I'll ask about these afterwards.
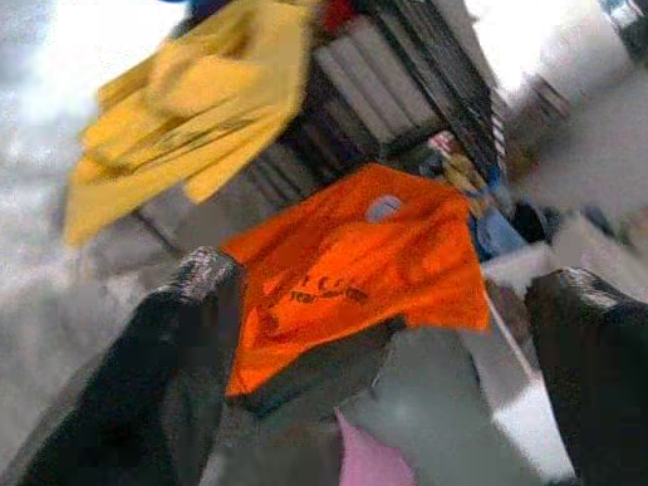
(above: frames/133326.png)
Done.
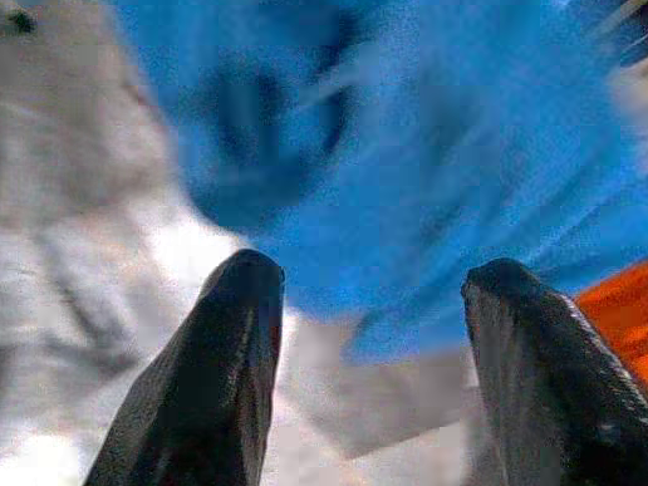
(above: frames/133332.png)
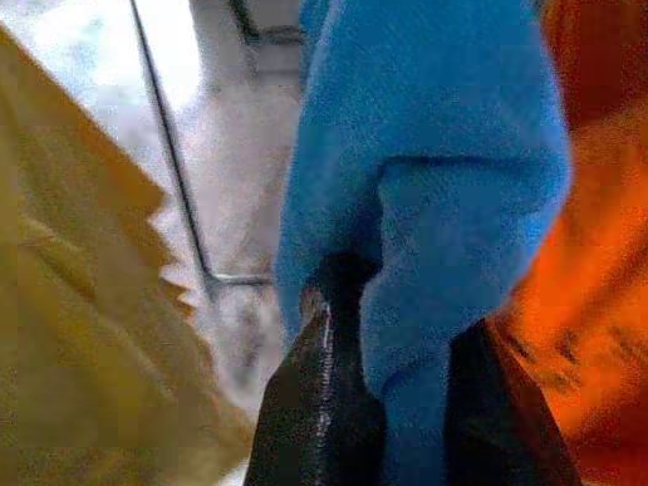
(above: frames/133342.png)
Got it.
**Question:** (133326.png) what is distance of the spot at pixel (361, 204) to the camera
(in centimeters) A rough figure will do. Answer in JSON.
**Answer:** {"result_cm": 93}

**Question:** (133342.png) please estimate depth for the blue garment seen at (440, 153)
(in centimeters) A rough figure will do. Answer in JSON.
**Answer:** {"result_cm": 6}

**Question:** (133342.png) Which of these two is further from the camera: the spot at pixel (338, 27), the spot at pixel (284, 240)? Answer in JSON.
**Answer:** {"result": "spot at pixel (284, 240)"}

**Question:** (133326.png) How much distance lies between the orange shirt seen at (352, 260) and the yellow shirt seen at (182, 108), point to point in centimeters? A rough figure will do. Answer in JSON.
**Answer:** {"result_cm": 36}

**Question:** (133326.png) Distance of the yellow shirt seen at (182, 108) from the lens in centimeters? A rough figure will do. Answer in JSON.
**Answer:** {"result_cm": 75}

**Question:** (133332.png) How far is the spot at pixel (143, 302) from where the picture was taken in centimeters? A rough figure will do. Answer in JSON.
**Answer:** {"result_cm": 80}

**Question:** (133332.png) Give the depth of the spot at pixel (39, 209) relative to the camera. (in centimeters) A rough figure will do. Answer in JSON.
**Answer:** {"result_cm": 80}

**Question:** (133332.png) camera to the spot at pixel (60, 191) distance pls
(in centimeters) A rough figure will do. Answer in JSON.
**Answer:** {"result_cm": 83}

